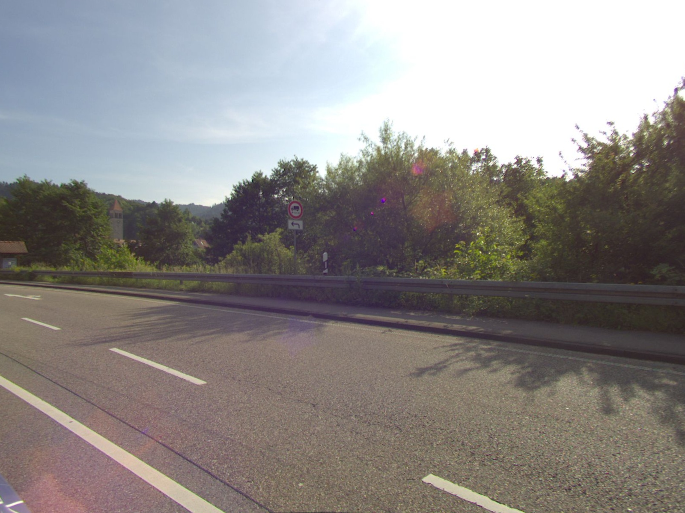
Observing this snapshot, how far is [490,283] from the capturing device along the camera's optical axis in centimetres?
1073

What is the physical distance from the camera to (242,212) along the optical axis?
4173cm

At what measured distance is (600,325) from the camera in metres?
7.51

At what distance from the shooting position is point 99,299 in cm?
1573

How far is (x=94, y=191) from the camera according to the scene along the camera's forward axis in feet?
158

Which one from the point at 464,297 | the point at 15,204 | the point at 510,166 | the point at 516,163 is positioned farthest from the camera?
the point at 15,204

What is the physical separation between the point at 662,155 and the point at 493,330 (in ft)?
23.5

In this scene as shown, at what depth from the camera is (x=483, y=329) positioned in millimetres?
7528

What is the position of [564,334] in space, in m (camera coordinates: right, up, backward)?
(3.54, -1.21, -7.04)

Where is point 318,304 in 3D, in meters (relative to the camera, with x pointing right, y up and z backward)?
(-0.66, -1.28, -11.72)

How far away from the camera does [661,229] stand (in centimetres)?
858

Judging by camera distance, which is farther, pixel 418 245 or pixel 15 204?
pixel 15 204

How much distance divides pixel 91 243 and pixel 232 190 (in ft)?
68.6

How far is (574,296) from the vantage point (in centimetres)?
783

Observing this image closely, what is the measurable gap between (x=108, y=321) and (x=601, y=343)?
10.1 metres

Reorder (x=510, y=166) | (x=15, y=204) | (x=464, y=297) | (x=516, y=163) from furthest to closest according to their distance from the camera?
1. (x=15, y=204)
2. (x=516, y=163)
3. (x=510, y=166)
4. (x=464, y=297)

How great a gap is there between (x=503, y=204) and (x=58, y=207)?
159ft

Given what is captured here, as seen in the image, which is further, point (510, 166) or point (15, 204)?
point (15, 204)

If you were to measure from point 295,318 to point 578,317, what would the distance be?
18.7 feet

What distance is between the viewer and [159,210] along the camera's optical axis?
4547 cm

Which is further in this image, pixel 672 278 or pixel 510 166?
pixel 510 166

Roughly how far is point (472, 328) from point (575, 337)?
157cm

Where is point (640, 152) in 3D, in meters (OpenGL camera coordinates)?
(8.06, 2.74, -12.07)
